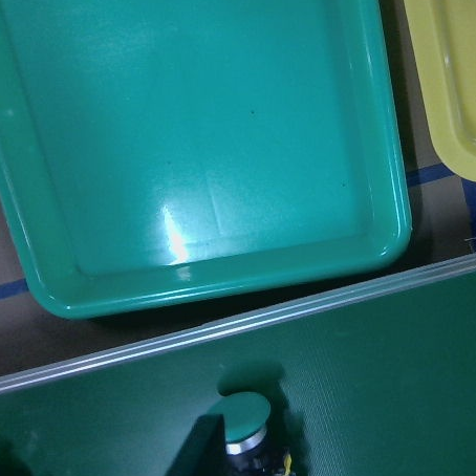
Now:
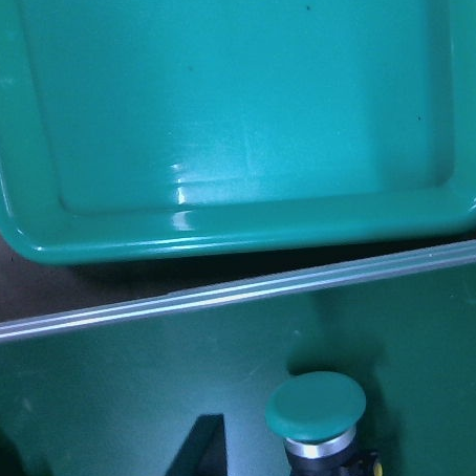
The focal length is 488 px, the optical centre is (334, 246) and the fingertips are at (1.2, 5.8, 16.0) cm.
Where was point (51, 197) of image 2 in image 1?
[71, 266]
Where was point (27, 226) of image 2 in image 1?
[56, 292]
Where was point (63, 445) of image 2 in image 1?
[64, 463]
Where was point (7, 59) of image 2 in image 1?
[28, 165]
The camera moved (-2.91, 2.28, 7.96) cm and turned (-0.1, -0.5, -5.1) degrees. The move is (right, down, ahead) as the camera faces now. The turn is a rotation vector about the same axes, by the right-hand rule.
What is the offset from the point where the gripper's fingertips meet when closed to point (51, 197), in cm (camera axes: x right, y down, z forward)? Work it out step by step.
Match in image 1: (71, 266)
Lens distortion: small
Without the rotation = (71, 266) rotated by (0.1, 0.5, 5.1) degrees = (76, 242)
Disparity in y = 242 − 197 = 45 px
Pixels from centre = 242 − 246 = -4 px
Depth = (focal length × move down − pixels from centre × move ahead) / disparity = (488 × 2.28 − (-4) × 7.96) / 45 = (1112.64 − (-31.84)) / 45 = 1144.48 / 45 = 25.4 cm
Right of the camera = (x − centre x) × depth / focal length = (51 − 334) × 25.4 / 488 = -14.7 cm
Down from the camera = (y − centre y) × depth / focal length = (197 − 246) × 25.4 / 488 = -2.6 cm
Offset = (right, down, depth) − fingertips = (-14.7, -2.6, 25.4) − (1.2, 5.8, 16.0) = (-15.9, -8.4, 9.4) cm
Between the fingers? no
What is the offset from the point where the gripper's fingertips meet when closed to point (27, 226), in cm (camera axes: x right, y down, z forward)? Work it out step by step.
Match in image 1: (56, 292)
Lens distortion: small
Without the rotation = (56, 292) rotated by (0.1, 0.5, 5.1) degrees = (59, 266)
Disparity in y = 266 − 226 = 40 px
Pixels from centre = 266 − 246 = 20 px
Depth = (focal length × move down − pixels from centre × move ahead) / disparity = (488 × 2.28 − 20 × 7.96) / 40 = (1112.64 − 159.2) / 40 = 953.44 / 40 = 23.8 cm
Right of the camera = (x − centre x) × depth / focal length = (27 − 334) × 23.8 / 488 = -15.0 cm
Down from the camera = (y − centre y) × depth / focal length = (226 − 246) × 23.8 / 488 = -1.0 cm
Offset = (right, down, depth) − fingertips = (-15.0, -1.0, 23.8) − (1.2, 5.8, 16.0) = (-16.2, -6.8, 7.8) cm
Between the fingers? no
